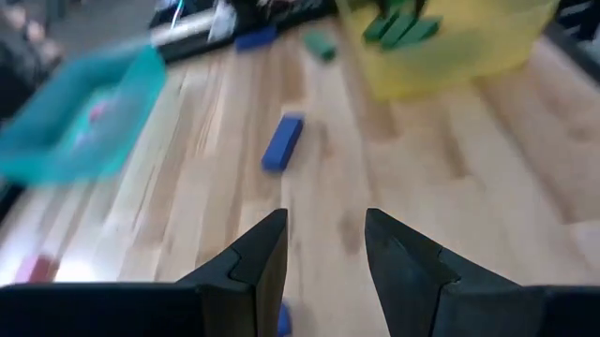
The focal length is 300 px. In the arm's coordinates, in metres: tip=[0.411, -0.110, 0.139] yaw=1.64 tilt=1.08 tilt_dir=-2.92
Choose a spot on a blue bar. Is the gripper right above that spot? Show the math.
Blue bar: at (282, 141)
Where the gripper would land: (374, 326)
Error right in the image ≈ -0.070 m
Error up in the image ≈ 0.189 m
Image right, in the arm's axes = (cos(yaw), sin(yaw)) = (cos(1.64), sin(1.64)) = (-0.069, 0.998)
Image up, in the arm's axes = (-sin(yaw), cos(yaw)) = (-0.998, -0.069)
Move = error right * image right + error up * image up = -0.070 * (-0.069, 0.998) + 0.189 * (-0.998, -0.069) = (-0.184, -0.083) m
New position = tip + move = (0.411, -0.110) + (-0.184, -0.083) = (0.227, -0.193) m
Distance to move = sqrt((-0.184)^2 + (-0.083)^2) = 0.202 m
Lined up (within 0.02 m)? 0.202 >= 0.02, so no
